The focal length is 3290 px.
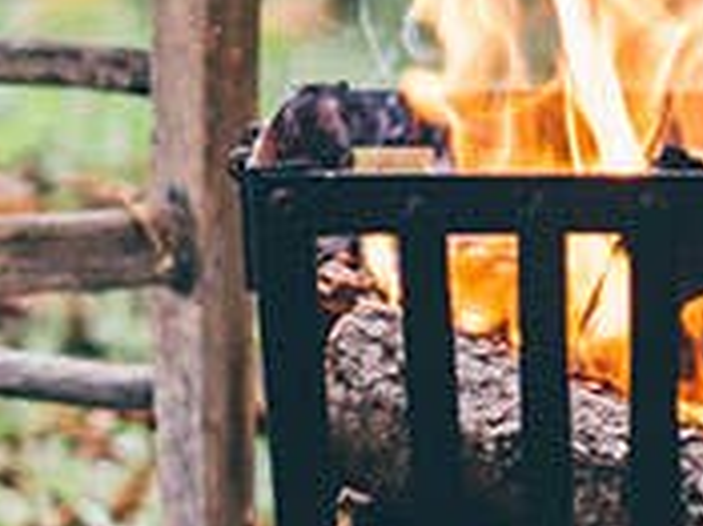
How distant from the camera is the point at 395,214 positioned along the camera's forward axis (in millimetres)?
2370

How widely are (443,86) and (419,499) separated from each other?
49 centimetres

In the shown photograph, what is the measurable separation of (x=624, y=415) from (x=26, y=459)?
6.83 ft

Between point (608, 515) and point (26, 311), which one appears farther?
point (26, 311)

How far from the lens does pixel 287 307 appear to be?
243 cm

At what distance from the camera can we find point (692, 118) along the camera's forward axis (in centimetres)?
287

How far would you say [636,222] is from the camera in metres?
2.36

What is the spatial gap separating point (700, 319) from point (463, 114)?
30 centimetres

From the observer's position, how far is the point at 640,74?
294 cm

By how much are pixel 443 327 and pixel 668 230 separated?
0.60ft

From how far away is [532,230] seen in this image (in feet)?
7.81

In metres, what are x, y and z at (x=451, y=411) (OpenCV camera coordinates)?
(0.07, 0.11, 2.46)

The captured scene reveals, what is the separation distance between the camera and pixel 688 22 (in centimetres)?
293

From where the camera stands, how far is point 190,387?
3008 millimetres

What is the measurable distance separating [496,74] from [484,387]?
0.39m

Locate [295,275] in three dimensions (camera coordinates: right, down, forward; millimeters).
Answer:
(-40, 9, 2416)

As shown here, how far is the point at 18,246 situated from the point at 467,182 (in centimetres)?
62

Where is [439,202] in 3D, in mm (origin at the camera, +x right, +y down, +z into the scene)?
(63, -43, 2367)

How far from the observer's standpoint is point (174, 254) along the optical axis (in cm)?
295
